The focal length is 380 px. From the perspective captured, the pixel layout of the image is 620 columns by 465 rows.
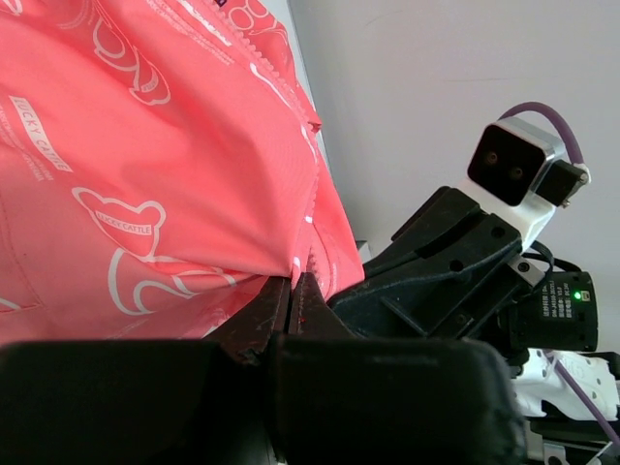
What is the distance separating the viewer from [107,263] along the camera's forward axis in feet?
0.45

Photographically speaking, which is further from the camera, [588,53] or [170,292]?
[588,53]

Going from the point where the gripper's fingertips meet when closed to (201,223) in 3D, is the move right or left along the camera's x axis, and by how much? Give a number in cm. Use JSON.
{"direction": "left", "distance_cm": 3.4}

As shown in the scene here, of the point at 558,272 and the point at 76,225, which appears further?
the point at 558,272

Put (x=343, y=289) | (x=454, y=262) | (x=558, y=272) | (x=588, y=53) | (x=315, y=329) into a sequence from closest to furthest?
(x=315, y=329) → (x=343, y=289) → (x=454, y=262) → (x=558, y=272) → (x=588, y=53)

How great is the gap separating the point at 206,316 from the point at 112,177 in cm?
6.5

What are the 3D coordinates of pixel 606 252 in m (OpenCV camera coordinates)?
(0.459, 0.025, 0.581)

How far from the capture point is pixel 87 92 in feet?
0.49

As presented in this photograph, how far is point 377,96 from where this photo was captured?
26.35 inches

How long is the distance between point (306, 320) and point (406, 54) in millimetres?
639

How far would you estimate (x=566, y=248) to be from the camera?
1.994 ft

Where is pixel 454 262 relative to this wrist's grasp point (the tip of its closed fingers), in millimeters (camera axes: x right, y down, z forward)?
(85, -3, 57)

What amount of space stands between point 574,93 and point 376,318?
1.756 ft

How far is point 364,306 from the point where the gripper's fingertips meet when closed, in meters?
0.05

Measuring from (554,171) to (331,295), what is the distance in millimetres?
157

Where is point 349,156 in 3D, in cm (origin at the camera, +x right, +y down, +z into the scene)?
(7.6, -15.4, 73.5)

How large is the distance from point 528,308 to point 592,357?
0.22 m

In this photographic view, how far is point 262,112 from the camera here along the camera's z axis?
0.15 metres

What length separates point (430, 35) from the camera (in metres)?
0.60

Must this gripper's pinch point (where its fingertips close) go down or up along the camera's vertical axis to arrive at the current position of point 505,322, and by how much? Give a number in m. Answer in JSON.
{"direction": "down", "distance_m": 0.047}

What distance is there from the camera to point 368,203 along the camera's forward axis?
752 mm

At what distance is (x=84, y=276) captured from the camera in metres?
0.14

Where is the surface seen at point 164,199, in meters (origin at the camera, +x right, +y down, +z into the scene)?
(-0.056, -0.014, 0.145)

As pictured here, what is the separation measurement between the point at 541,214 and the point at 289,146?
173 millimetres

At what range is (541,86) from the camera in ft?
1.80

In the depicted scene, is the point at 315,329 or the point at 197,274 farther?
the point at 197,274

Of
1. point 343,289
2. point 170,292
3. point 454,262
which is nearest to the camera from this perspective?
point 170,292
